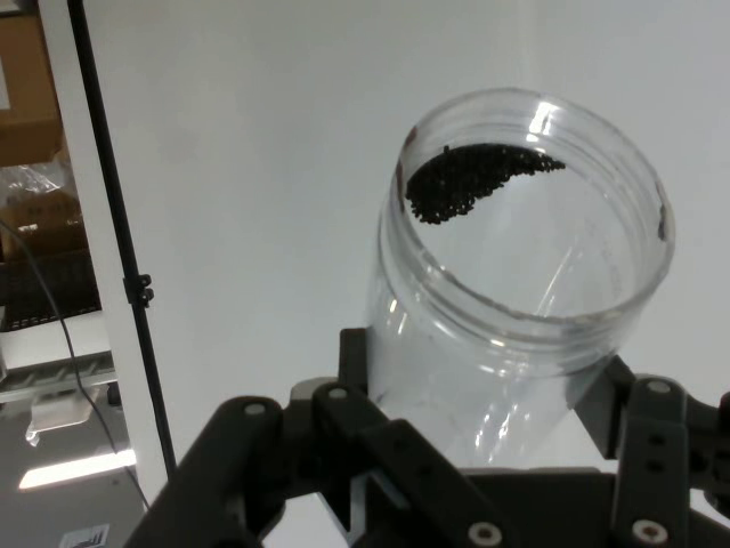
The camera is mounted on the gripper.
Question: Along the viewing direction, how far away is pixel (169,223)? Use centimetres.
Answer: Estimated at 106.7cm.

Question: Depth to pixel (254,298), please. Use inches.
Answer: 43.3in or so.

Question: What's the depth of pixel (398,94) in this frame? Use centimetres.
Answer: Roughly 104.6cm.

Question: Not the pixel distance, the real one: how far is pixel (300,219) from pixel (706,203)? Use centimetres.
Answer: Estimated: 63.7cm.

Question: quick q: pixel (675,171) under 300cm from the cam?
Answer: Yep.

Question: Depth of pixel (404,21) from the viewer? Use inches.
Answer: Estimated at 40.4in.

